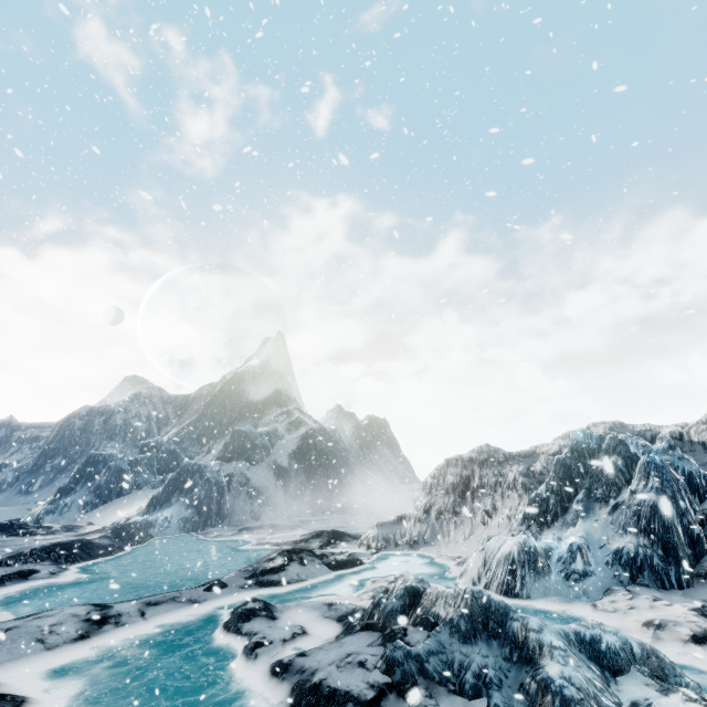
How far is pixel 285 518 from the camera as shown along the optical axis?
3219 cm

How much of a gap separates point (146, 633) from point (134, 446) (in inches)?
3232

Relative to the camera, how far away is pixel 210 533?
26.8 meters

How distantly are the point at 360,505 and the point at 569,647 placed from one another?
3506cm

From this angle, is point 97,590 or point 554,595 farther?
point 97,590

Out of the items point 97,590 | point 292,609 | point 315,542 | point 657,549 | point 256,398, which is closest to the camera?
point 292,609

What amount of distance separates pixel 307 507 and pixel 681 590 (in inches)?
1219

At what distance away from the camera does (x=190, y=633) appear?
8742 millimetres

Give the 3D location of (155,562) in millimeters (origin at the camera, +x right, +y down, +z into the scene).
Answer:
(-10290, 10863, 18344)

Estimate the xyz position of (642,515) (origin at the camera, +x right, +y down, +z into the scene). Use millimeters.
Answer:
(9659, 5411, 11820)

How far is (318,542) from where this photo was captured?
63.9 feet

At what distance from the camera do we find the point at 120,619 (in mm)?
8844

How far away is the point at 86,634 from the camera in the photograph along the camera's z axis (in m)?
8.05

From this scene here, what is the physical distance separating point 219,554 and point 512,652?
18449 mm

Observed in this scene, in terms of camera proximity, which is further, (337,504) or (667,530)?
(337,504)

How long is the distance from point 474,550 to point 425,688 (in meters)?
12.5

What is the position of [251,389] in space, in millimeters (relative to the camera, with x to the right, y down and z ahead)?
(-17994, 6322, 62250)

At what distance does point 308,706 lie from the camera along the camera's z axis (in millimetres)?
5094

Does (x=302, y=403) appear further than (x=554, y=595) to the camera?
Yes

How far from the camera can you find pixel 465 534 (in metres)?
17.6

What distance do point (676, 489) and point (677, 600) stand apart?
180 inches

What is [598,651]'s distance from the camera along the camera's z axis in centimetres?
569

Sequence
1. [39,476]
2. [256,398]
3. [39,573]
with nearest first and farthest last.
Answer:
[39,573], [256,398], [39,476]
